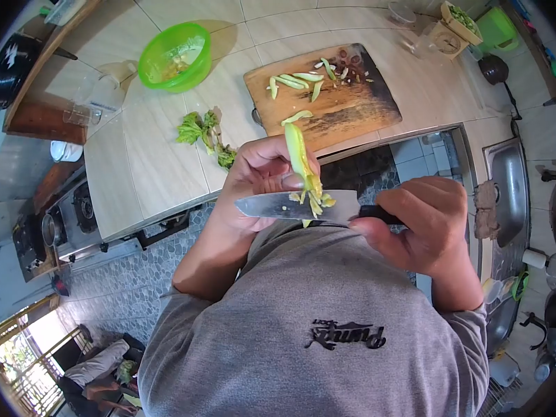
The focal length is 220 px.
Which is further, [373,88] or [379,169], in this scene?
[379,169]

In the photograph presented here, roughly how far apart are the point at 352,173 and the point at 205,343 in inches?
55.07

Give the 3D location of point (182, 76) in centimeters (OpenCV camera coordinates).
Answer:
(-23.9, -33.1, 42.0)

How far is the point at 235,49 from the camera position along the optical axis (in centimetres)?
51.2

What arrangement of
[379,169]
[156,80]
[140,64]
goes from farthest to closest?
[379,169]
[156,80]
[140,64]

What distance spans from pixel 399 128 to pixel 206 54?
0.564 metres

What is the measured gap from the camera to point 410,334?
0.487 ft

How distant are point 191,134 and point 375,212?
0.534 meters

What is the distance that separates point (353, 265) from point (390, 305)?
7.4 centimetres

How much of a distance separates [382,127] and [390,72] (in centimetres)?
20.1

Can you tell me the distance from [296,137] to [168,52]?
2.201 ft

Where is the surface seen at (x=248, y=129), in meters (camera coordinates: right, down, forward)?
(-0.079, -0.210, 0.537)

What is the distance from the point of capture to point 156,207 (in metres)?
0.559

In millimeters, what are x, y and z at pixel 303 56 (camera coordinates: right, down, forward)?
(70, -425, 483)

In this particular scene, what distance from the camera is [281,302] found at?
189 mm

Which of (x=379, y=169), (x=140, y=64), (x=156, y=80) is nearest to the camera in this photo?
(x=140, y=64)

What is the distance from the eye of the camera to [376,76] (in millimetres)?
489

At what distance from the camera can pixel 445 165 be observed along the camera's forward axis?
1.253 meters

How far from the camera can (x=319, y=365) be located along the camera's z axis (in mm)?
135

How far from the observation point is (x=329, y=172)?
136.3cm

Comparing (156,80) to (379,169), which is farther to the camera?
(379,169)

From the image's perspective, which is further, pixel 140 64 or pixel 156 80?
pixel 156 80

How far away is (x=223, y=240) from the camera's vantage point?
0.244m
